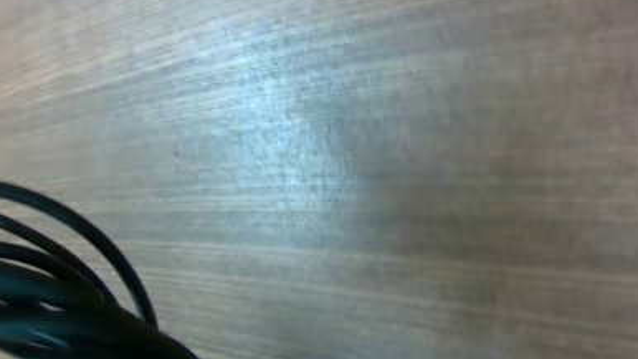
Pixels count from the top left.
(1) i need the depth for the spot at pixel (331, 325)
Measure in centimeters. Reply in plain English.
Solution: From the lens, the spot at pixel (331, 325) is about 19.2 cm away.
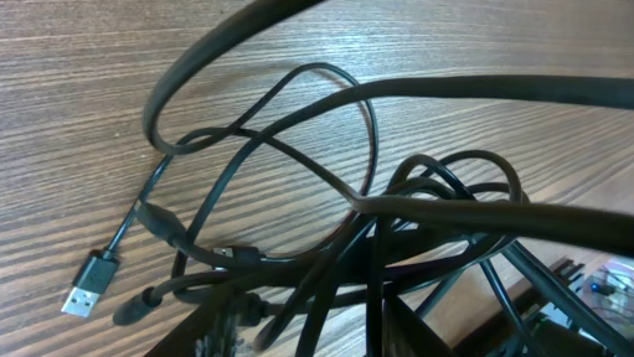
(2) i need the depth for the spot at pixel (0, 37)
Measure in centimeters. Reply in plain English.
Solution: From the lens, the spot at pixel (0, 37) is about 15.1 cm away.
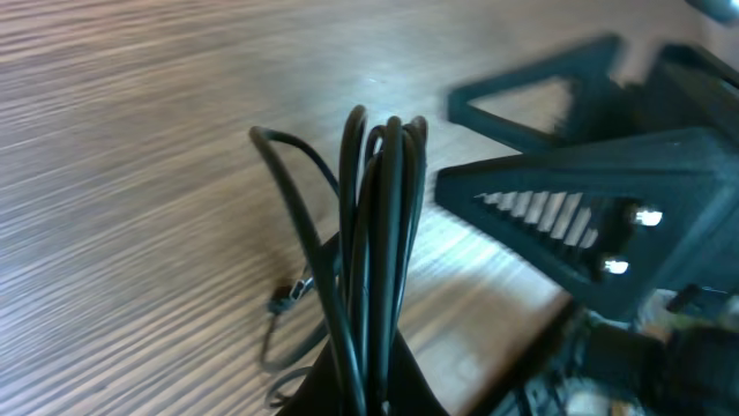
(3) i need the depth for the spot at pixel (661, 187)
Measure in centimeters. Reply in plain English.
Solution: From the lens, the spot at pixel (661, 187) is about 10.3 cm away.
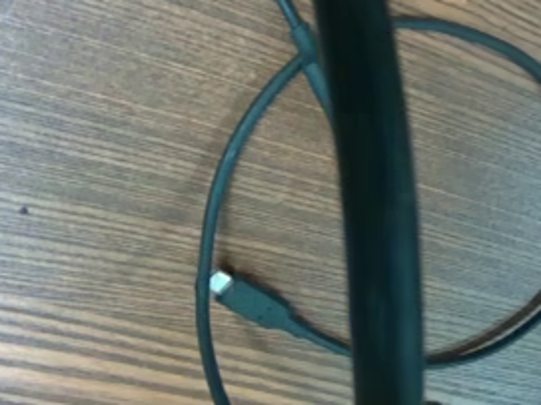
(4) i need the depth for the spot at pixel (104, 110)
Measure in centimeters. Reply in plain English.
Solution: From the lens, the spot at pixel (104, 110) is about 20.8 cm away.
